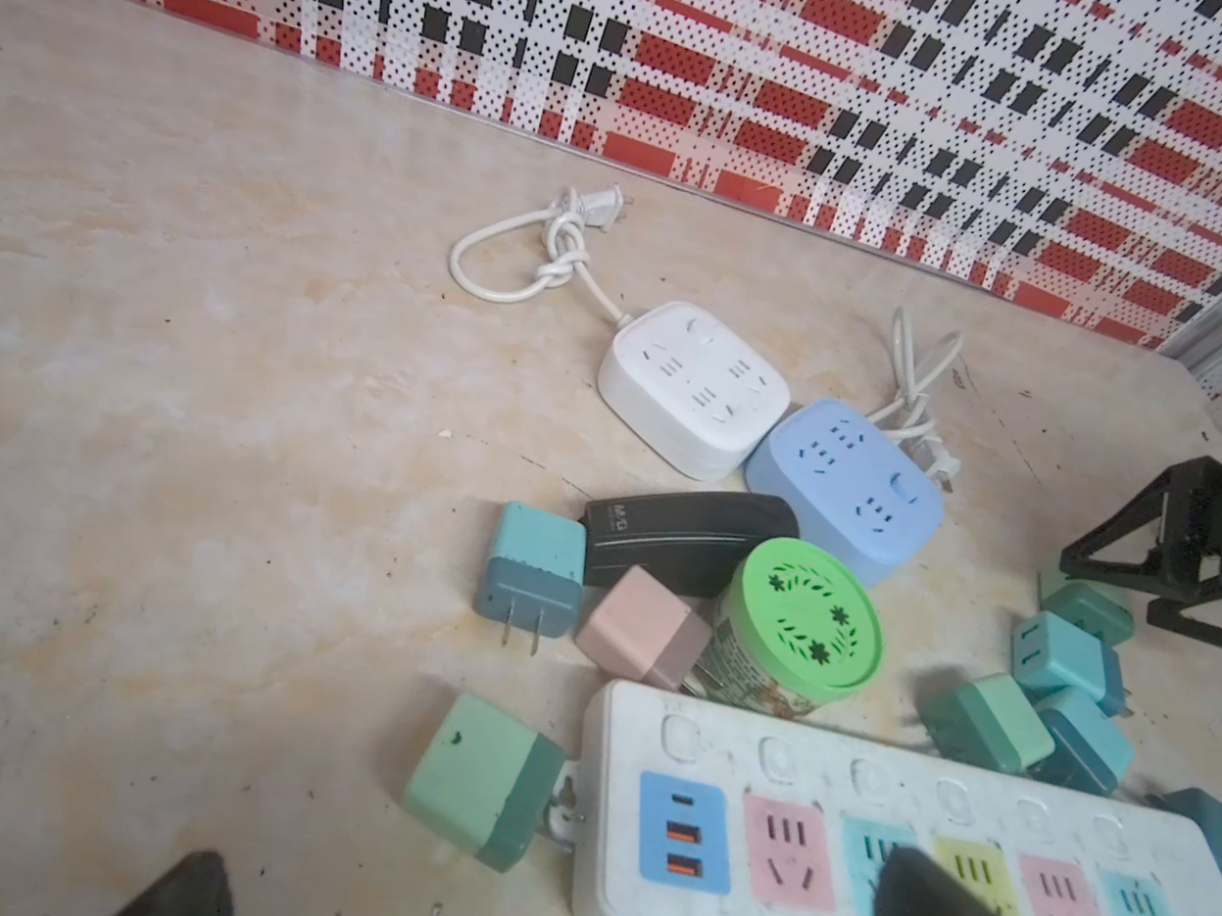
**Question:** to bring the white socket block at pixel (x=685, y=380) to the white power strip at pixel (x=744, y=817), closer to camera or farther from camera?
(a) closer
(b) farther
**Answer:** (a)

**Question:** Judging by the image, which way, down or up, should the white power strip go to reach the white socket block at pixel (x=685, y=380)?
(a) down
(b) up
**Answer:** (b)

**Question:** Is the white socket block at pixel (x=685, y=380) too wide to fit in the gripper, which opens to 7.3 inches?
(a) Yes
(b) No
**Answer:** (b)

